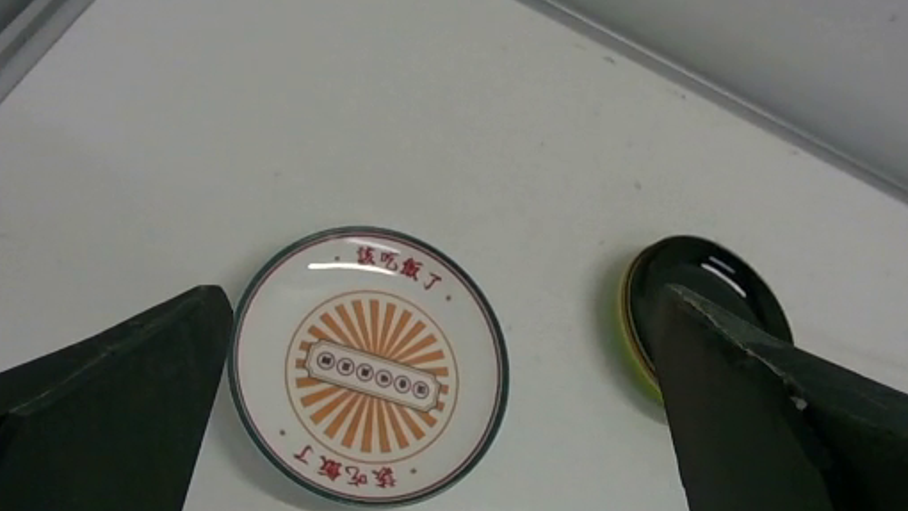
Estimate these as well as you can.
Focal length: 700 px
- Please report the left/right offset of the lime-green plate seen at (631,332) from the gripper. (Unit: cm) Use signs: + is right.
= +12.9
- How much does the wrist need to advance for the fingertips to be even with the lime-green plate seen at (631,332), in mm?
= 178
